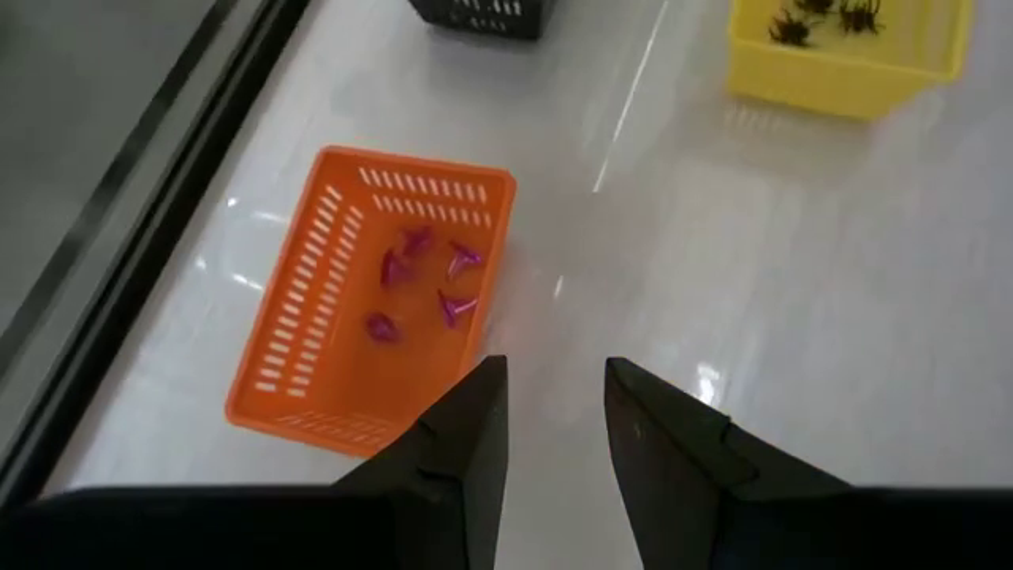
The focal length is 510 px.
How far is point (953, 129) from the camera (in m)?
0.299
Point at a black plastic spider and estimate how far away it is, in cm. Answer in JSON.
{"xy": [863, 24], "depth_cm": 32.1}
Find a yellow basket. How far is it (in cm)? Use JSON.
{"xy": [852, 76], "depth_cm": 26.8}
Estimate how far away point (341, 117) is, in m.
0.357
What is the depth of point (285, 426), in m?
0.240
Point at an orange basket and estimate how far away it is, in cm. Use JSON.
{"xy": [336, 388], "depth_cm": 29.8}
